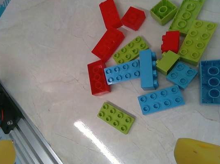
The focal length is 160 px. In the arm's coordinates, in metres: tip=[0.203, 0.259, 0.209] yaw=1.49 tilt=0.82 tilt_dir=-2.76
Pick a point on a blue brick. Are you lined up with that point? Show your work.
Blue brick: pixel (212, 81)
Going straight down, the gripper lands at: (144, 134)
Gap right in the picture ≈ 0.101 m
Gap up in the picture ≈ 0.073 m
Picture right, in the arm's axes = (cos(yaw), sin(yaw)) = (cos(1.49), sin(1.49)) = (0.081, 0.997)
Picture up, in the arm's axes = (-sin(yaw), cos(yaw)) = (-0.997, 0.081)
Move = gap right * picture right + gap up * picture up = 0.101 * (0.081, 0.997) + 0.073 * (-0.997, 0.081) = (-0.065, 0.107) m
Goal = tip + move = (0.203, 0.259) + (-0.065, 0.107) = (0.138, 0.366) m
Length of the move = sqrt((-0.065)^2 + 0.107^2) = 0.125 m
Lined up (within 0.02 m)? 0.125 >= 0.02, so no
